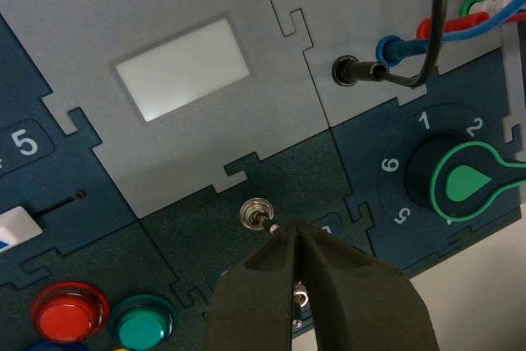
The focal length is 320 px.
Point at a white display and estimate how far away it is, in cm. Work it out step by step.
Location: (182, 66)
Edge pixels: (130, 94), (237, 45)
Size in pixels = sqrt((237 - 130)^2 + (94 - 45)^2) = 118 px
Physical size ≈ 4.9 cm
Depth = focal length * physical size / size in pixels = 320 * 4.9 / 118 = 13.3 cm
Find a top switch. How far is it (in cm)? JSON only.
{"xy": [254, 214], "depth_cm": 15.6}
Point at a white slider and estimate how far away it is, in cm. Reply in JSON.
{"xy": [6, 230], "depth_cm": 11.9}
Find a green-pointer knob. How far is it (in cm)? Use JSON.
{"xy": [471, 183], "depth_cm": 15.6}
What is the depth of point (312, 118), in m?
0.149
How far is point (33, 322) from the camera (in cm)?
14.3
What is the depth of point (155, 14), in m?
0.122
